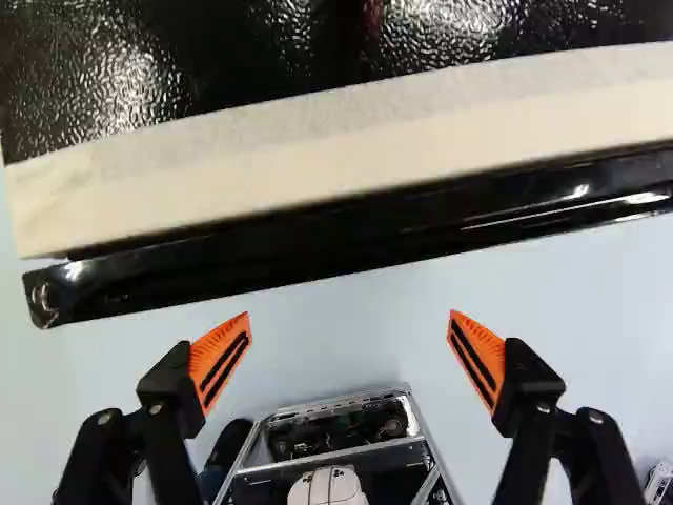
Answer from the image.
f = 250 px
Prompt: Given the cream strip seen at 346,152 and the surface at 246,416, return the one closer to the camera.
A. the cream strip seen at 346,152
B. the surface at 246,416
Response: A

Prompt: So how far away from us is the surface at 384,350 in this picture?
A. 1.88 m
B. 0.93 m
Response: B

Prompt: Please report the distance between the lens and the surface at 102,406.
A. 0.54 m
B. 0.96 m
Response: B

Prompt: I'm wondering how far the surface at 121,340 is from the cream strip seen at 346,152.
A. 0.87 m
B. 1.24 m
Response: B

Prompt: What's the camera's distance to the surface at 121,340?
A. 0.95 m
B. 1.78 m
Response: A

Prompt: Kindly provide the distance between the surface at 398,395 and the surface at 102,406.
A. 1.15 m
B. 2.21 m
Response: A

Prompt: How far is the surface at 94,462 from me, looking through this camera?
A. 0.16 m
B. 0.04 m
C. 0.02 m
D. 0.08 m
Response: D

